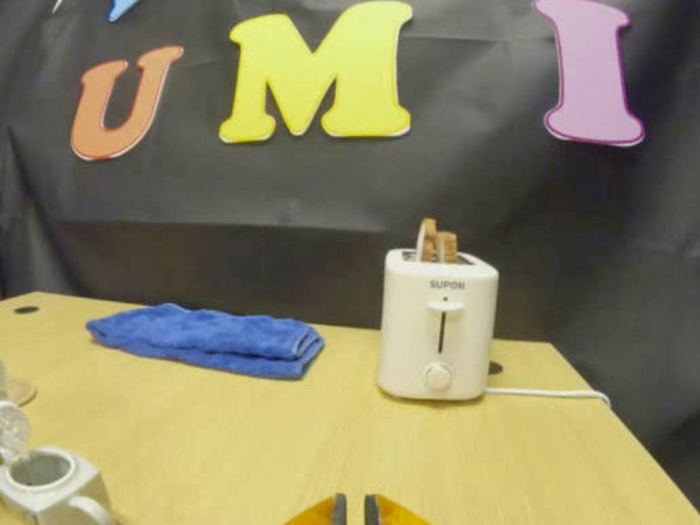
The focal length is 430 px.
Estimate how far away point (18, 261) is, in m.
0.909
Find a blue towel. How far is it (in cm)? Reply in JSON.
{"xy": [246, 344], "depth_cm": 57.1}
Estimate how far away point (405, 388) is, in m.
0.487
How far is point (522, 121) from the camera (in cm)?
57.2
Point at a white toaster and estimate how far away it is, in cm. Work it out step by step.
Pixel: (441, 294)
Endpoints: (382, 321), (493, 330)
Size in the image = sqrt((493 - 382)^2 + (330 - 321)^2) = 111 px
Physical size ≈ 12.4 cm
Distance = focal length * physical size / size in the image = 430 * 12.4 / 111 = 48.0 cm
